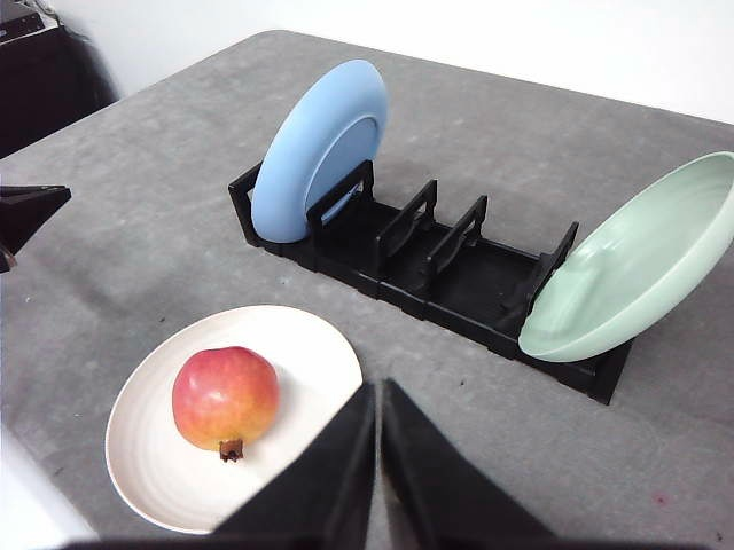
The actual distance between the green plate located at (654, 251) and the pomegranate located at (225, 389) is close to 34.5 cm.
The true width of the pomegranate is 7.9 cm.
